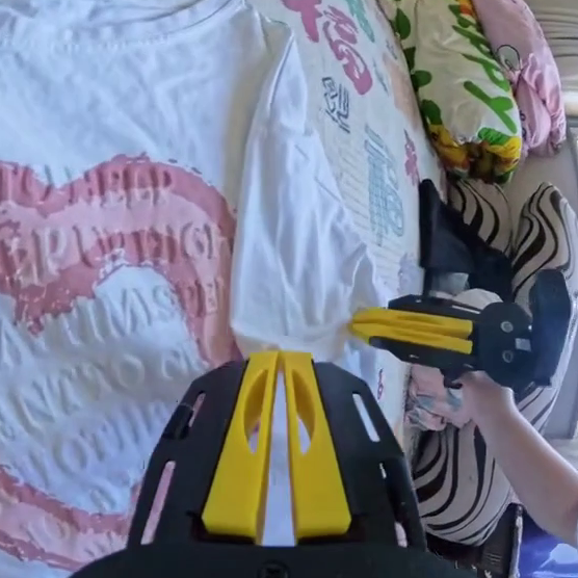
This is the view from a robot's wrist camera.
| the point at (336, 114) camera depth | 29.2cm. |
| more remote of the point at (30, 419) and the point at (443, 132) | The point at (443, 132). |
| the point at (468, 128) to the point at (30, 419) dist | 84.5cm. |
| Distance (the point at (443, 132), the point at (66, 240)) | 80.4cm. |
